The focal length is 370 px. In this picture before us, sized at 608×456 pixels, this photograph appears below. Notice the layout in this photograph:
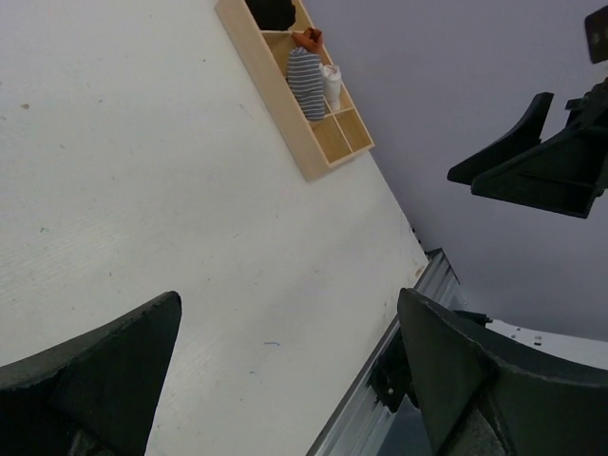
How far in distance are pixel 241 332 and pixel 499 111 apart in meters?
0.577

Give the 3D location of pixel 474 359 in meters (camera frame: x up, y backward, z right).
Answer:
(-0.029, -0.083, 0.037)

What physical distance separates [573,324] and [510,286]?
0.441ft

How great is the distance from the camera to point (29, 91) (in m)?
0.357

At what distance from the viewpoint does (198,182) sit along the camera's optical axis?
0.462 meters

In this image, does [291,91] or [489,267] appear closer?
[291,91]

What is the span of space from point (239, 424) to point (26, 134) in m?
0.364

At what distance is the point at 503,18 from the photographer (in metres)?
0.593

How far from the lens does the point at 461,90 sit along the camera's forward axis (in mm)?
674

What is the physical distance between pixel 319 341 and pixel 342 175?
0.304 m

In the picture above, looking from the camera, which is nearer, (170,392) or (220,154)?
(170,392)

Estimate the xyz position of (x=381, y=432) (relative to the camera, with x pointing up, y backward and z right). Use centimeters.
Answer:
(-29.9, -54.5, 10.6)

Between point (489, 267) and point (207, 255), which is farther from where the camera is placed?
point (489, 267)

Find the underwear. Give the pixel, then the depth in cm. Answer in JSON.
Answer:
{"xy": [304, 85], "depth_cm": 56.3}

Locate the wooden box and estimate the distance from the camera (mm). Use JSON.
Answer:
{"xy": [286, 105], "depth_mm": 566}

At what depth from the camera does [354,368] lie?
1.813 feet

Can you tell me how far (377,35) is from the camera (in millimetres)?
712

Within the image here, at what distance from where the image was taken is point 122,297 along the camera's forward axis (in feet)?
1.189

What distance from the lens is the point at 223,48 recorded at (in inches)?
22.01
